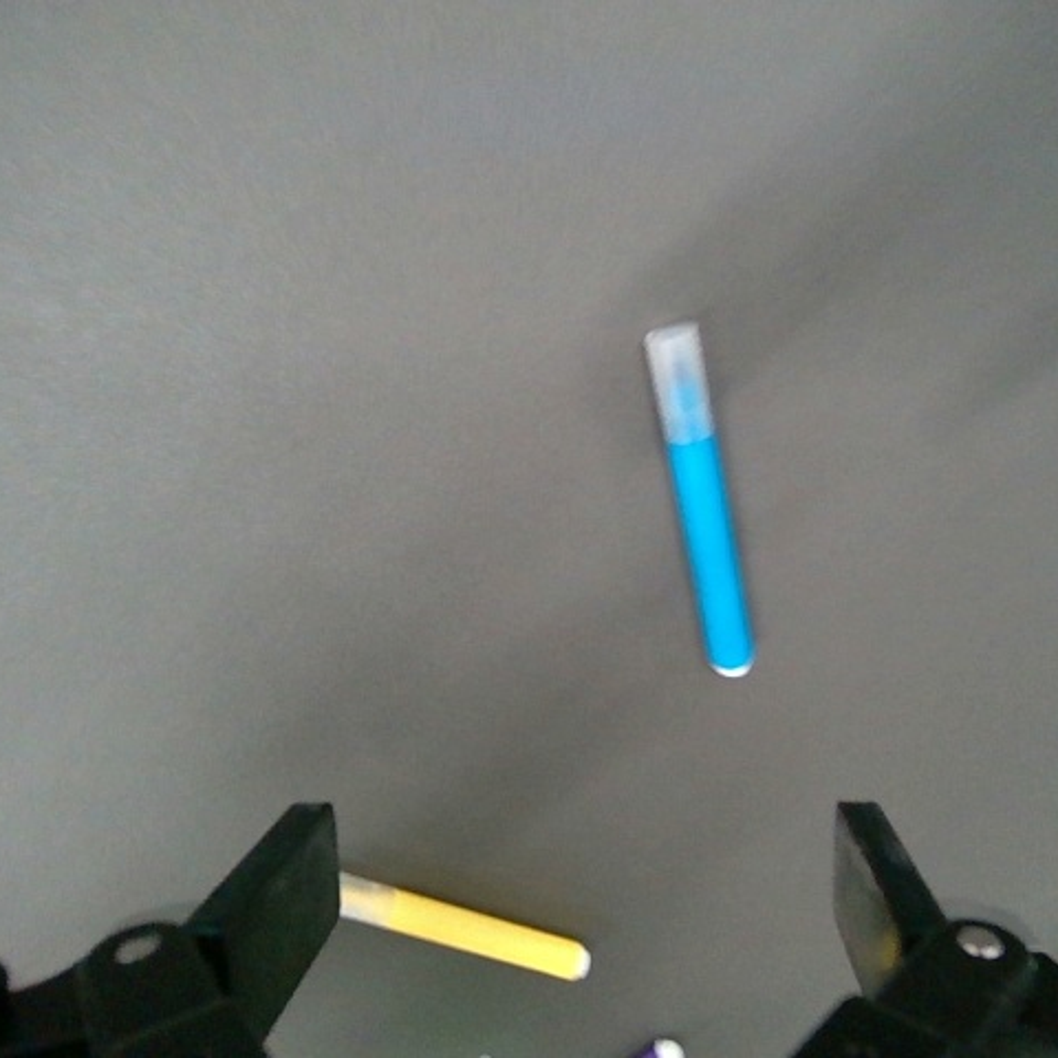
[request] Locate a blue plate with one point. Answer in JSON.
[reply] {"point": null}
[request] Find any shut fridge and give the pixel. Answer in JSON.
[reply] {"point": null}
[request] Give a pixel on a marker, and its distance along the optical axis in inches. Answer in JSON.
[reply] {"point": [702, 519], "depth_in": 11.4}
